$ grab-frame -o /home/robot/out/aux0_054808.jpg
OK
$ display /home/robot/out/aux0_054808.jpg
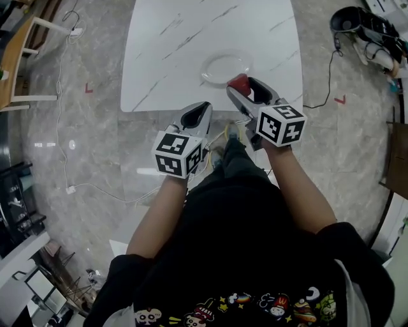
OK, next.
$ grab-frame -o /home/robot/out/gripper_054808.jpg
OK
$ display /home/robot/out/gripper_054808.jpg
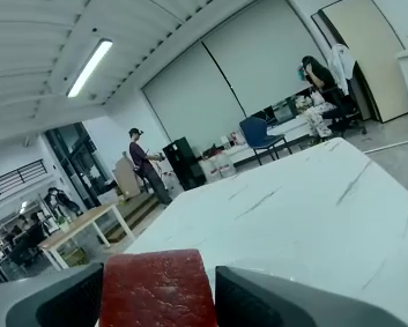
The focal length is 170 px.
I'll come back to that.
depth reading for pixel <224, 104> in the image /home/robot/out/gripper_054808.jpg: 3.73 m
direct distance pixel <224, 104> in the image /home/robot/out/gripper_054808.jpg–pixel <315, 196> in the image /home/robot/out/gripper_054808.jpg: 3.62 m
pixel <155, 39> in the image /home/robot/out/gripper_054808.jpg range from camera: 3.07 m
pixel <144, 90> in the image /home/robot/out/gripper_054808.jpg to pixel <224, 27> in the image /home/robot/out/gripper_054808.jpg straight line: 2.33 m
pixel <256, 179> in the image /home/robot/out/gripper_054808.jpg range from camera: 0.61 m
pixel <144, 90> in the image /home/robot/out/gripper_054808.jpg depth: 4.09 m
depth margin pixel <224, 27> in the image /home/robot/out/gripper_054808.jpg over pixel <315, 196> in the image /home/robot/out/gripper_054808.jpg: 2.78 m
